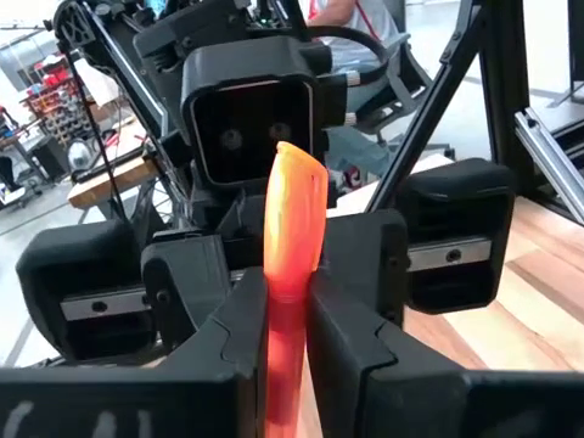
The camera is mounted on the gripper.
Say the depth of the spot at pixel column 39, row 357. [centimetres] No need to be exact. 208 centimetres, roughly.
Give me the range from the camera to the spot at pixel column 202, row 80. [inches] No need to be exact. About 5 inches.
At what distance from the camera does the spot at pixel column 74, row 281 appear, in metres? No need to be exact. Somewhere near 0.14 metres.
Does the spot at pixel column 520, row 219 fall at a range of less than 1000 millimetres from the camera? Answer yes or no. yes
